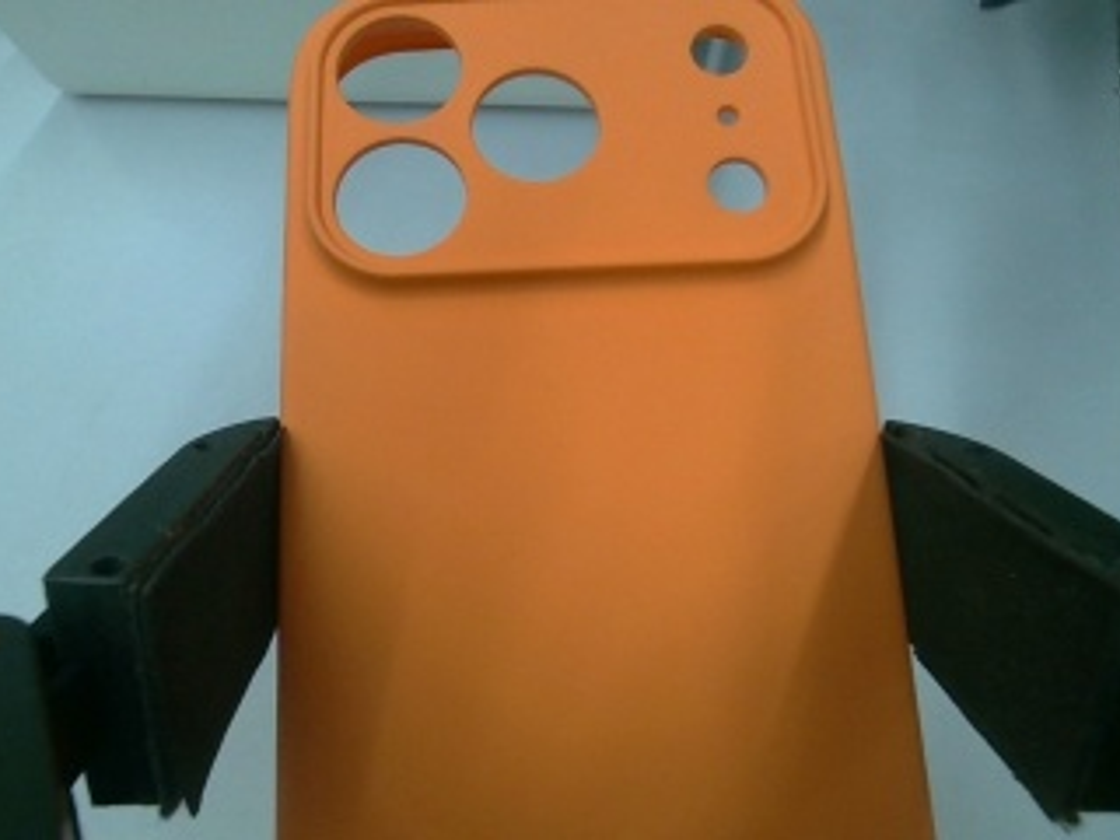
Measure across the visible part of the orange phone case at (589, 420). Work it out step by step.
Physical size ≈ 6.6 cm
Opposite edges: (285, 420), (876, 420)
Size in the image = 876 − 285 = 591 px
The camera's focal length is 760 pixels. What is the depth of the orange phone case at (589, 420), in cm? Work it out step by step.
Distance from the camera = focal length × physical size ÷ size in the image = 760 × 6.6 ÷ 591 = 8.5 cm
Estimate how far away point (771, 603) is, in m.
0.08
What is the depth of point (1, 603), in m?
0.21
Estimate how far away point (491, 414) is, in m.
0.08
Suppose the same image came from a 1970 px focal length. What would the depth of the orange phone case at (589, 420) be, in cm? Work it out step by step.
Distance from the camera = focal length × physical size ÷ size in the image = 1970 × 6.6 ÷ 591 = 22.0 cm
